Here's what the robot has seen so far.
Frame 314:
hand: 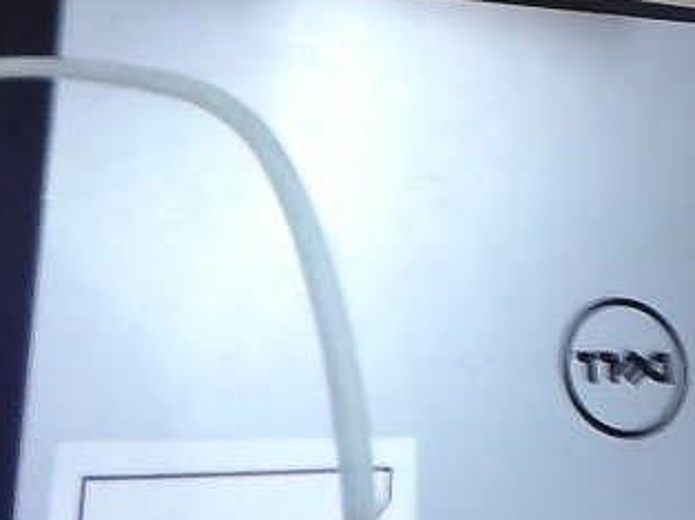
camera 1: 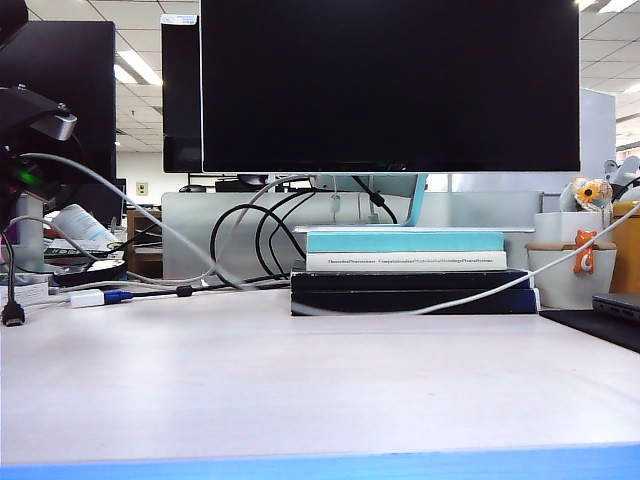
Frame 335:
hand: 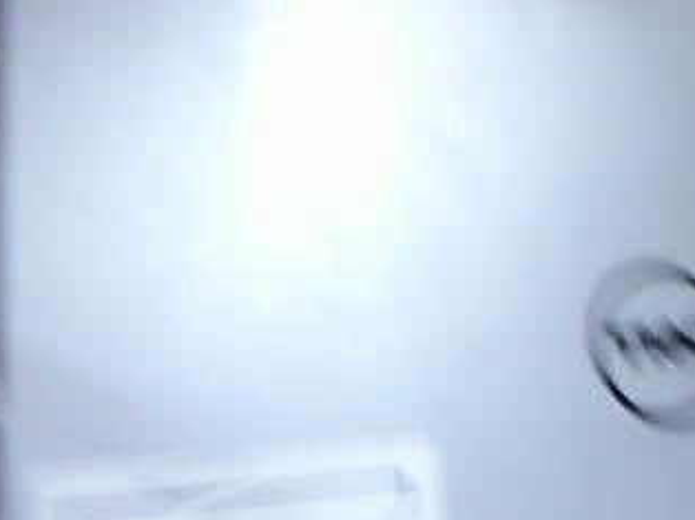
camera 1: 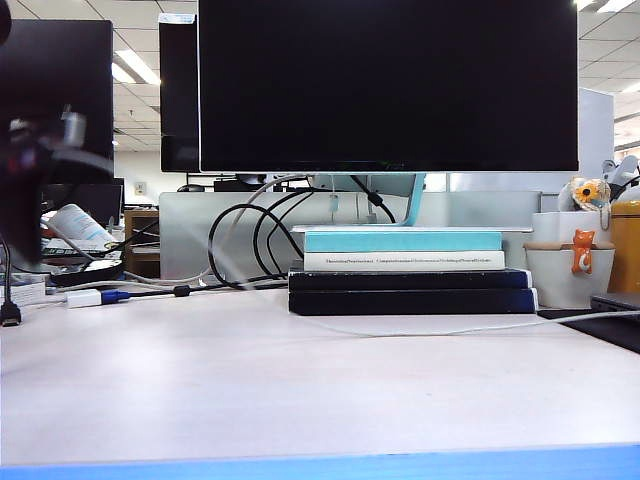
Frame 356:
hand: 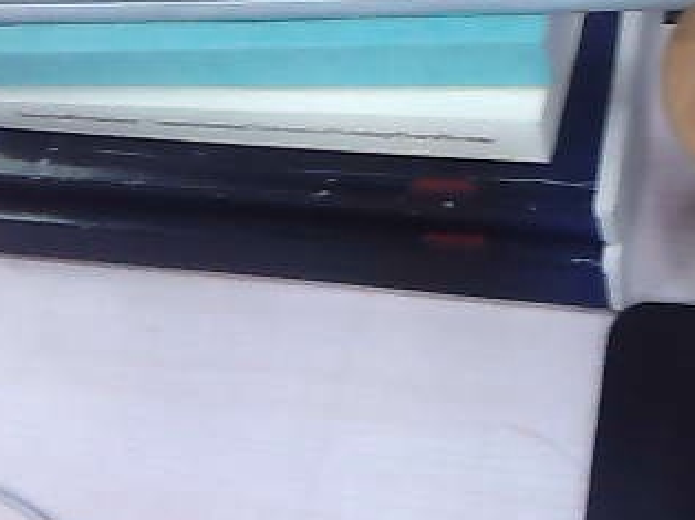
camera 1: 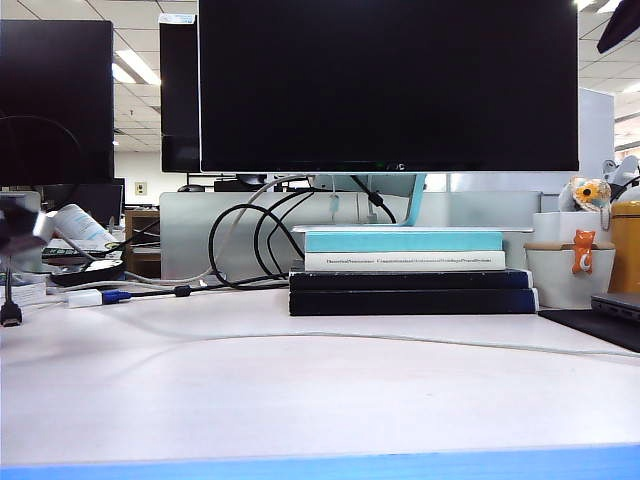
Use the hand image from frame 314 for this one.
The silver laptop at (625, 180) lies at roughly 305 mm from the camera.
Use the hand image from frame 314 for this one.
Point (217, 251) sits 279 mm from the camera.
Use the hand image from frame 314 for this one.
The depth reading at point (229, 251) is 279 mm.
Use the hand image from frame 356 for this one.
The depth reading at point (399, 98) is 353 mm.
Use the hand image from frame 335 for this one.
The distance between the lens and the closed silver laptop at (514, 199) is 261 mm.
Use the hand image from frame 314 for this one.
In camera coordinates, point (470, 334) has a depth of 286 mm.
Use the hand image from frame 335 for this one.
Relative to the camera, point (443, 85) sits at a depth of 263 mm.
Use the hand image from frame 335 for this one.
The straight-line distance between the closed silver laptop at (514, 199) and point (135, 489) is 114 mm.
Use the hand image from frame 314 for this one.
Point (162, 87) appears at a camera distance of 285 mm.
